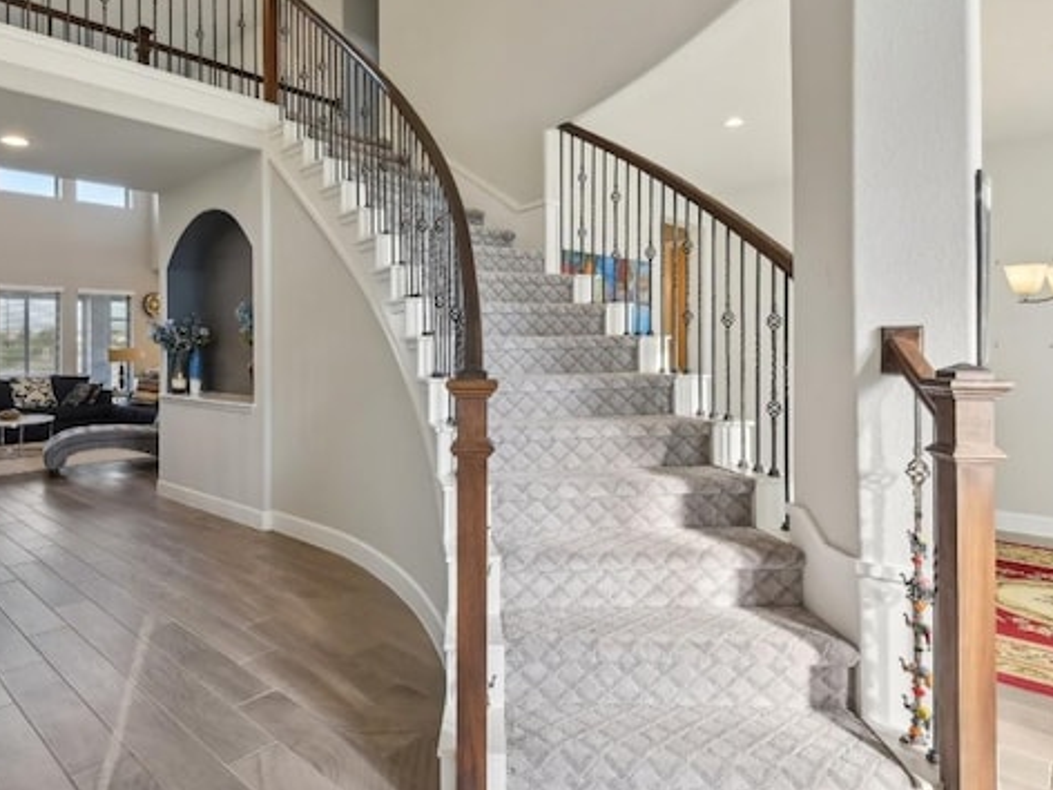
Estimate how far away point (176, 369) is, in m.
5.309
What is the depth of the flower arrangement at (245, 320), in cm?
488.3
